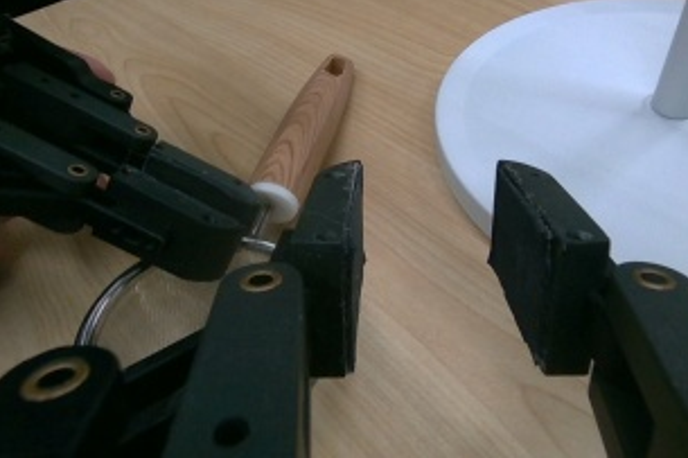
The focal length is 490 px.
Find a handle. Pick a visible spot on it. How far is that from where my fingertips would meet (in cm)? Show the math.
Where the fingertips would meet: at (438, 215), depth ≈ 11.2 cm
Handle: at (289, 163), depth ≈ 19.1 cm
Ahead = object depth − fingertip depth = 19.1 − 11.2 = 7.9 cm
Right of the fingertips ≈ -5.2 cm
Down from the fingertips ≈ -1.6 cm
Straight-line distance = √(ahead² + right² + down²) = √(7.9² + (-5.2)² + (-1.6)²) = 9.6 cm
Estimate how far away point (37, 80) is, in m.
0.158
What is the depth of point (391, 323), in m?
0.163
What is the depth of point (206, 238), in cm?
14.1
